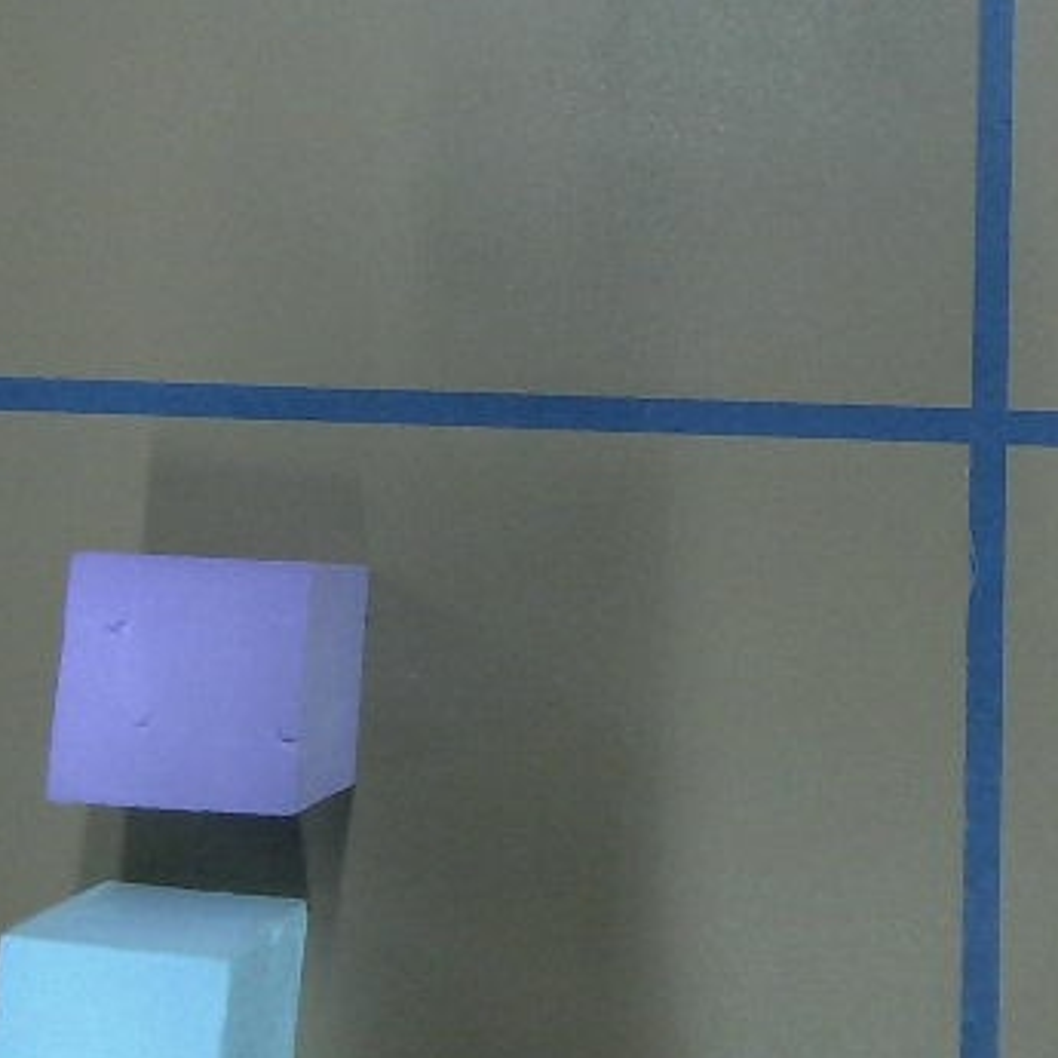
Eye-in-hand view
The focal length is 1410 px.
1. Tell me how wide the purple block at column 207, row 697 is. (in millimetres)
77 millimetres.
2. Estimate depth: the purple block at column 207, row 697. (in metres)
0.34 metres.
